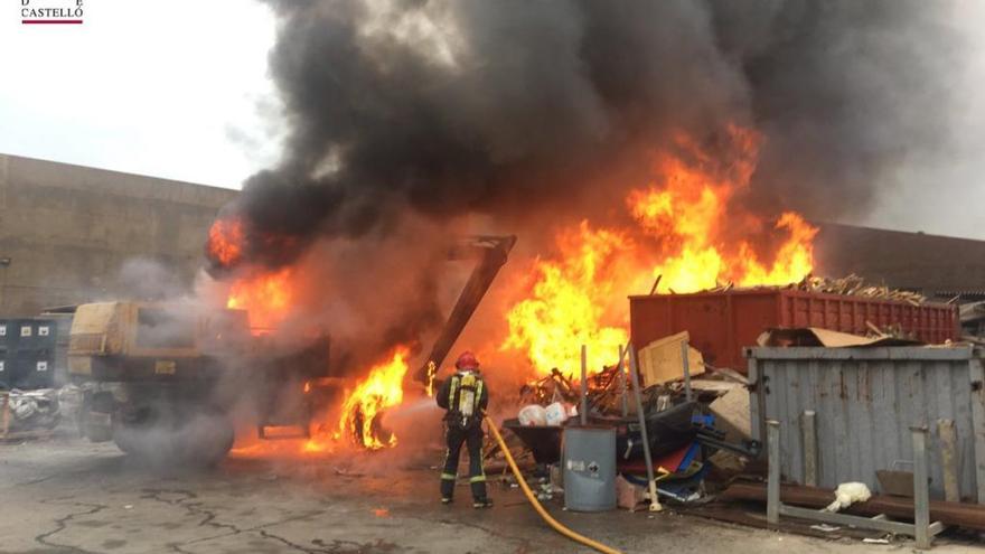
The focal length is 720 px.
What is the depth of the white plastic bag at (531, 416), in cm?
787.9
